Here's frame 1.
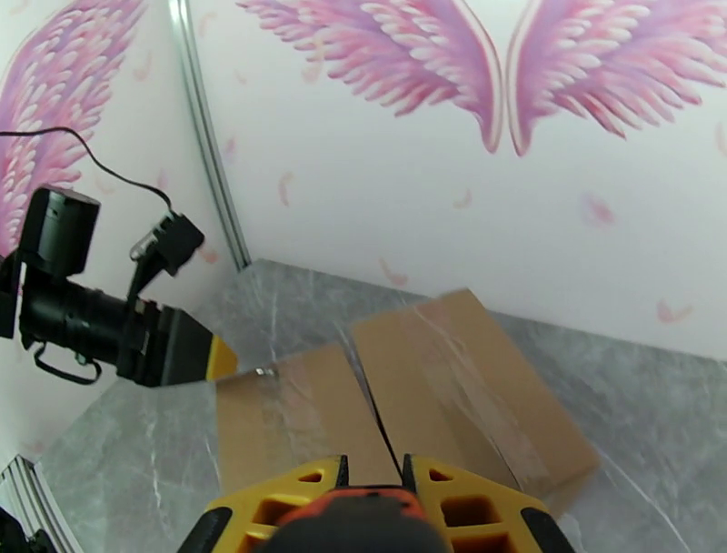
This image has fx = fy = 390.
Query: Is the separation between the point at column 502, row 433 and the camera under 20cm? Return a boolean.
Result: False
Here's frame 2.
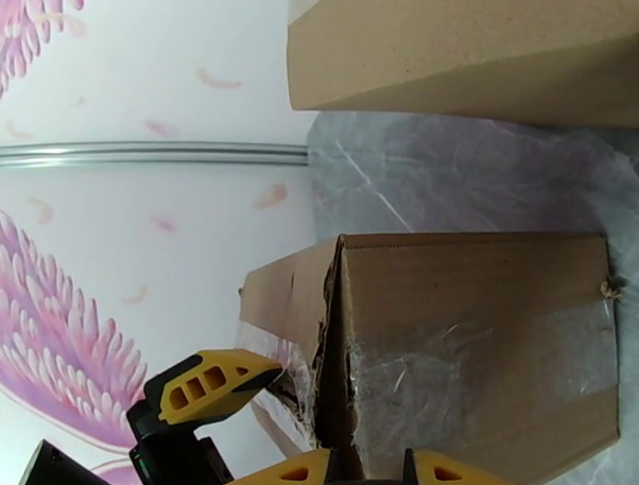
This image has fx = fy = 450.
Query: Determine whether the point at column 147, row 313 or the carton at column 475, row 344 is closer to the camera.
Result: The carton at column 475, row 344.
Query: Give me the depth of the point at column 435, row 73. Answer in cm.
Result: ~10.7cm.
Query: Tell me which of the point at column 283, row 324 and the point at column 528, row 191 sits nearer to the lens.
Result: The point at column 283, row 324.
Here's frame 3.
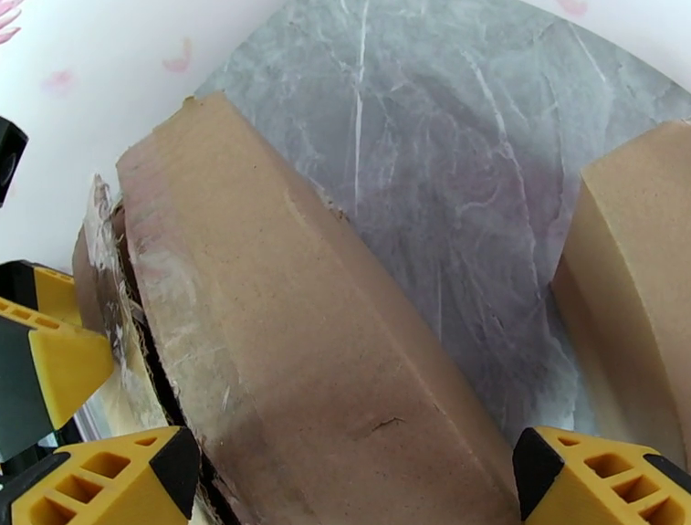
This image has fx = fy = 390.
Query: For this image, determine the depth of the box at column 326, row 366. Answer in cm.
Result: ~10.8cm.
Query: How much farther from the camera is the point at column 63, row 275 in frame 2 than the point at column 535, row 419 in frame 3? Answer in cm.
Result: 45.9cm.
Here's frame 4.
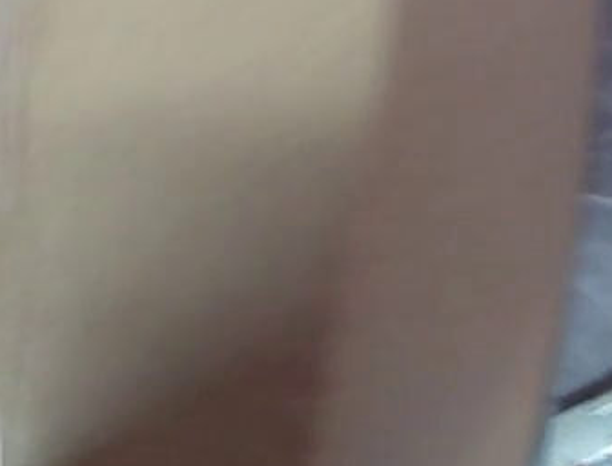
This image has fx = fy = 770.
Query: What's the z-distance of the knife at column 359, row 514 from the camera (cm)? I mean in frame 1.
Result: ~6.1cm.
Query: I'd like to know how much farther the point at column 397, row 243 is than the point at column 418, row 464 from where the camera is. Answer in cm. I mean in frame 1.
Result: ~56.6cm.
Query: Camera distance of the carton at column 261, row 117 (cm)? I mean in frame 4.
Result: ~8.1cm.
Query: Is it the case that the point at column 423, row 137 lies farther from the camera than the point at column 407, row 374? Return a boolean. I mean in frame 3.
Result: True
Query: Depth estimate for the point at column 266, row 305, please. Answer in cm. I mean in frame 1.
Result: ~71.5cm.
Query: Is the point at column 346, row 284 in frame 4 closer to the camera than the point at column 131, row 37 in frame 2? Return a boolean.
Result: True
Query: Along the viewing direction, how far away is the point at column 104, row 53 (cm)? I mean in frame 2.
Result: ~52.1cm.
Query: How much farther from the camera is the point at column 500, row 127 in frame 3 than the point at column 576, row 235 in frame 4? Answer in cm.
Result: 6.3cm.
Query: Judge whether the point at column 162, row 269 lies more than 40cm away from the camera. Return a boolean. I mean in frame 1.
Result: False
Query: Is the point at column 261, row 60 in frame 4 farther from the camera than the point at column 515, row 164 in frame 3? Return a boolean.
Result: False
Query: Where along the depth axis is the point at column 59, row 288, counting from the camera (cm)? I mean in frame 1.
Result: ~22.1cm.
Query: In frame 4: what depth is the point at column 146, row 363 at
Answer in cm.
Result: ~8.6cm.
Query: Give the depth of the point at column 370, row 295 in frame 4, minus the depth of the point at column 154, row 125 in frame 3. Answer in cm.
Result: -42.8cm.
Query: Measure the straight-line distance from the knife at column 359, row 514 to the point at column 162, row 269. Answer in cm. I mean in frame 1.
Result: ~29.4cm.
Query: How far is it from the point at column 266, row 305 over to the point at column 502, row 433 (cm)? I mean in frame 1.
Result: ~55.5cm.
